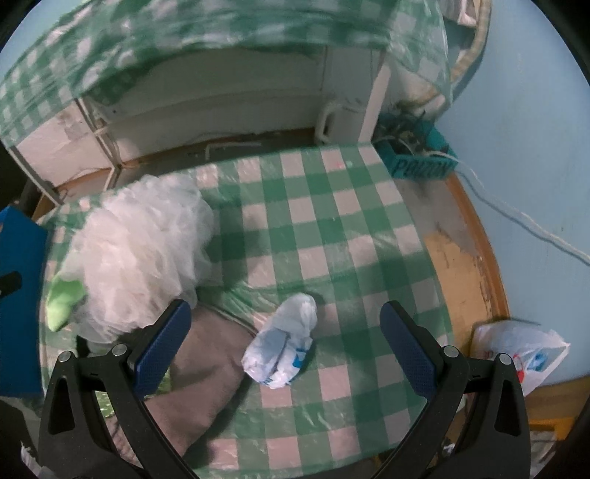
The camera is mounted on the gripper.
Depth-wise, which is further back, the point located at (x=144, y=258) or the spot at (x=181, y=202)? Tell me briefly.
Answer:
The spot at (x=181, y=202) lies farther out.
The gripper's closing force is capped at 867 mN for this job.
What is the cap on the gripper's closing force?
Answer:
The closing force is capped at 867 mN.
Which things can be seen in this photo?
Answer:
There is a bunched-up translucent white plastic mass, a grey-brown cloth, a small crumpled white and blue bundle, a teal basket, a white cable and a white plastic bag.
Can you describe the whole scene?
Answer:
A checked covering is spread out under a large bunched-up pale plastic mass, a grey-brown cloth and a small crumpled bundle. Behind it is another checked covering, and to the right are a teal basket, a white cable and a plastic bag by a light blue wall. Dark gripper fingers reach in from the bottom of the view.
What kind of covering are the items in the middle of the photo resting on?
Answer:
A green and white checked cloth
